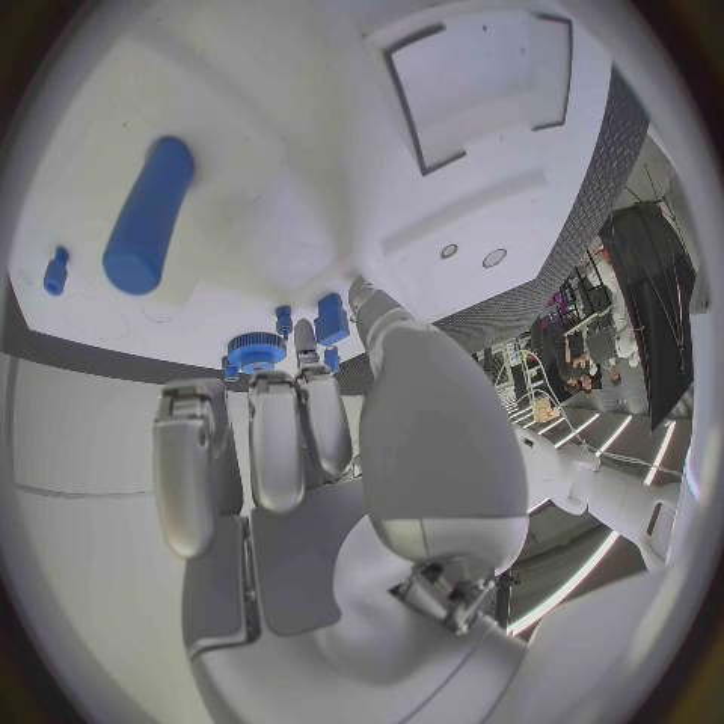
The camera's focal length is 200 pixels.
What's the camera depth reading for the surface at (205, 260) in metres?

0.089 m

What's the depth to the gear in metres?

0.186 m

